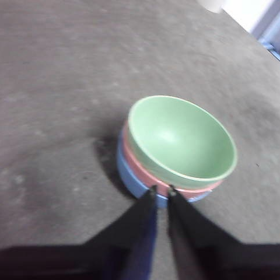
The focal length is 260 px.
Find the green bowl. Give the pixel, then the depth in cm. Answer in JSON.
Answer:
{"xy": [180, 137], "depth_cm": 42.2}

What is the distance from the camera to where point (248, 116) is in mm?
628

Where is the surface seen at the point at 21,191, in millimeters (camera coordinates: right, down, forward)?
(-146, 64, 346)

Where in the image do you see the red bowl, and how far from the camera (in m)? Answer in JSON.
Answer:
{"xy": [141, 171], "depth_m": 0.307}

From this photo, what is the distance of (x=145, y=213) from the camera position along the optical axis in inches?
3.91

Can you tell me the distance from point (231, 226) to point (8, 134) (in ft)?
1.186

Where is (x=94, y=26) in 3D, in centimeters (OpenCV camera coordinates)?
(-10.6, -26.8, 64.0)

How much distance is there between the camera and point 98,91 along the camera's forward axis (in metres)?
0.508

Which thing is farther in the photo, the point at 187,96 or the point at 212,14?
the point at 212,14

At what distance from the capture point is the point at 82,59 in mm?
550

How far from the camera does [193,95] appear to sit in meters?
0.604

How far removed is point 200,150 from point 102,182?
155 mm

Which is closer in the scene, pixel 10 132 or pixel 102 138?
pixel 10 132

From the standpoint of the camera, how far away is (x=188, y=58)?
702 mm

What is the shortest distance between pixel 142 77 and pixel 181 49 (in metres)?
0.206

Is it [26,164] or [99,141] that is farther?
[99,141]

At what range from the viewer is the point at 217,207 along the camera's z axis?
428 millimetres

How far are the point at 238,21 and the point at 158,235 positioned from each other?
3.388 feet

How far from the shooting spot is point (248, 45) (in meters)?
0.904
